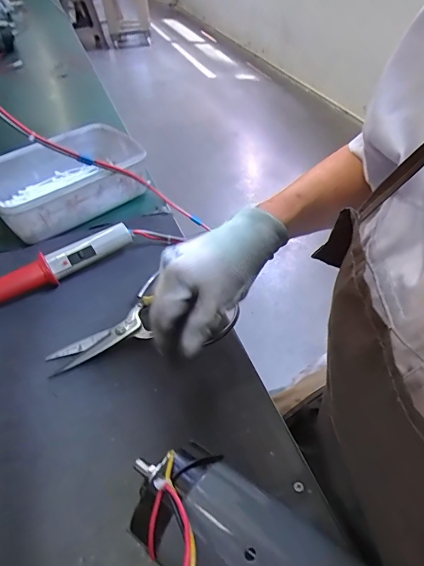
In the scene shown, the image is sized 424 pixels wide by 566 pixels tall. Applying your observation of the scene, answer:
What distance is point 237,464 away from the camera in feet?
1.061

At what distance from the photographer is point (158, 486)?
237mm

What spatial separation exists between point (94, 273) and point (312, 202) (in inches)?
11.80

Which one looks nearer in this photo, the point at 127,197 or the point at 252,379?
the point at 252,379

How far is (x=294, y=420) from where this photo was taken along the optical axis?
1.280 ft

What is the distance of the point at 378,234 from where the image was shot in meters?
0.210

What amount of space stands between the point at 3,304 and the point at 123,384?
0.663 feet

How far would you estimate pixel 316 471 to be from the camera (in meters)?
0.319

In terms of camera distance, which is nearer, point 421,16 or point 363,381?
point 363,381

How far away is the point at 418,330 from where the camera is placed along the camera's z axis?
18.0 cm

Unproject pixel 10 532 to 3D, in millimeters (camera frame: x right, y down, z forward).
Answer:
(-157, 195, 297)

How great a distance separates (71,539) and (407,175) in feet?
1.119

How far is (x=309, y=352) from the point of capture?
4.323 feet

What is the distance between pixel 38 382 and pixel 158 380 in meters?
0.122

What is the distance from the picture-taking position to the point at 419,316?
0.178 meters

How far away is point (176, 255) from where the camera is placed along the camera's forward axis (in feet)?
1.044

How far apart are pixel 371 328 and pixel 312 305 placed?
1.139 meters

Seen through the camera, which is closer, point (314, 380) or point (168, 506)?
point (168, 506)

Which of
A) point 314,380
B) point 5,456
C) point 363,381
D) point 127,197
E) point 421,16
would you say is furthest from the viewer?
point 127,197

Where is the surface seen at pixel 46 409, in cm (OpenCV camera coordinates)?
(-15.8, 12.1, 36.8)

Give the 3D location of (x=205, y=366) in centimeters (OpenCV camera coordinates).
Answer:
(-0.6, 8.5, 38.1)

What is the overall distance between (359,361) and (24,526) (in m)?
0.289

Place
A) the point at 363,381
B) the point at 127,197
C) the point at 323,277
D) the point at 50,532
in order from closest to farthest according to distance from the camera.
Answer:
the point at 363,381 → the point at 50,532 → the point at 127,197 → the point at 323,277
